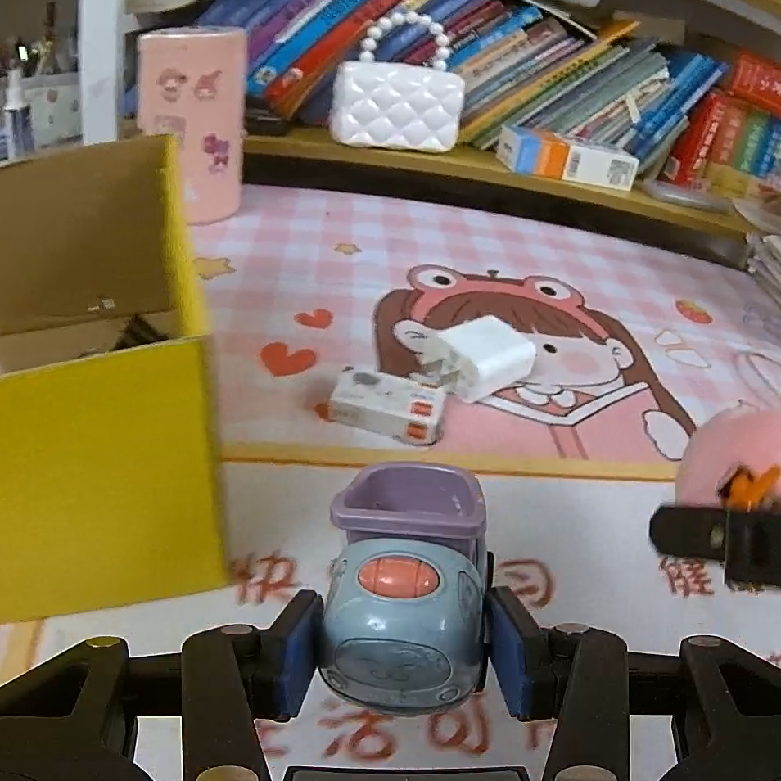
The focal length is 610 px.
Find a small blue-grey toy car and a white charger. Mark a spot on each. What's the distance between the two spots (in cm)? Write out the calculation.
Small blue-grey toy car: pixel (404, 619), depth ≈ 11.8 cm
White charger: pixel (489, 358), depth ≈ 32.9 cm
Difference in the image plane ≈ 9.5 cm
Depth difference = 32.9 − 11.8 = 21.1 cm
Distance = √(difference in the image plane² + depth difference²) = √(9.5² + 21.1²) = 23.1 cm
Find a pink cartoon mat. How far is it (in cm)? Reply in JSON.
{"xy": [571, 275], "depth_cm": 49.0}
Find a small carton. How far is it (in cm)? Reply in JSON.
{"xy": [386, 408], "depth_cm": 30.3}
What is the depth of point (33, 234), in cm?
28.1
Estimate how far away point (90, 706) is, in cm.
7.1
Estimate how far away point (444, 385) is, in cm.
34.0
